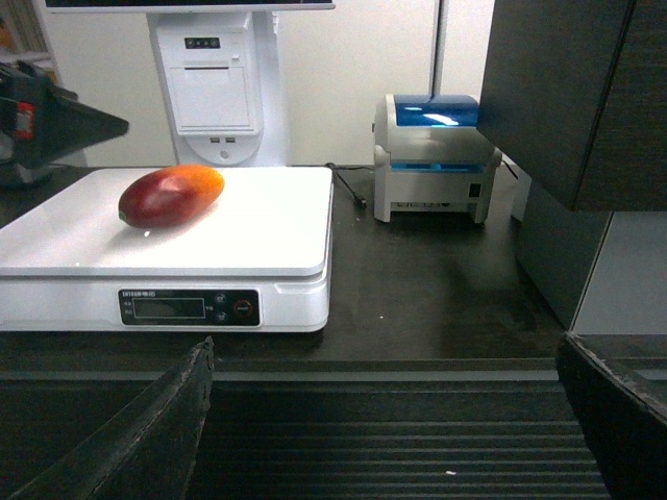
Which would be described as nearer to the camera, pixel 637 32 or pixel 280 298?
pixel 637 32

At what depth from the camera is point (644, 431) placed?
0.073 meters

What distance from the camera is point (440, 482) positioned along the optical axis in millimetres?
476

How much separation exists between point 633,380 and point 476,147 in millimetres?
565

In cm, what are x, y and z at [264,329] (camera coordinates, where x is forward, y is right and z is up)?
(40.0, -7.3, -6.8)

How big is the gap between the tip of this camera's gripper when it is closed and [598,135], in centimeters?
26.4

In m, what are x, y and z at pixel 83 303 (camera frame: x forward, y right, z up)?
(0.391, -0.241, -0.043)

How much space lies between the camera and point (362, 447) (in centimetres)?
45.2

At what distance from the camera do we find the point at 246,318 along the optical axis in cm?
39.1

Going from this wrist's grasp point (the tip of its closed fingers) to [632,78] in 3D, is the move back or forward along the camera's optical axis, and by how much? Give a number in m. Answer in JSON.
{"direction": "forward", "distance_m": 0.161}

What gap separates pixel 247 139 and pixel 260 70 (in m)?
0.104

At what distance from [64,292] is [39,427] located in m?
0.159

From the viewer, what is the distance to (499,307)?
0.472 m

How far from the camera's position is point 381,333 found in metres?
0.435

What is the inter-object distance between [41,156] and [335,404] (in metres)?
0.325

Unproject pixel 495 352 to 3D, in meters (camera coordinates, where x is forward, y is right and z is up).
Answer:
(0.410, 0.151, -0.093)

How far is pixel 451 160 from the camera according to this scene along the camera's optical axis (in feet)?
1.991

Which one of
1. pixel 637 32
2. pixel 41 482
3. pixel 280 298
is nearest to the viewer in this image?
pixel 41 482

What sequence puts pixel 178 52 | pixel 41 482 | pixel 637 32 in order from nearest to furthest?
pixel 41 482
pixel 637 32
pixel 178 52

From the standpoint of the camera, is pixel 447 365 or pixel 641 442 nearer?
pixel 641 442

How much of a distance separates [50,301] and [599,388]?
44.7 cm

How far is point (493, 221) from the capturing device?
2.184 feet

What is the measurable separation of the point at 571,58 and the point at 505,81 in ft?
0.474

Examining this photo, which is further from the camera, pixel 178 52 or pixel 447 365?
pixel 178 52

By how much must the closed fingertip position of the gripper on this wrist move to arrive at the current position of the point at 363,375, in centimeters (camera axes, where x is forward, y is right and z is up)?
(30.8, 1.2, -9.2)

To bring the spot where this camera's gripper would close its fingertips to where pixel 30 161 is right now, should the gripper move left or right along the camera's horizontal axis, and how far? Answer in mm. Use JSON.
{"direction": "left", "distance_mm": 205}

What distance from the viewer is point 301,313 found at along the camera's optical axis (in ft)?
1.303
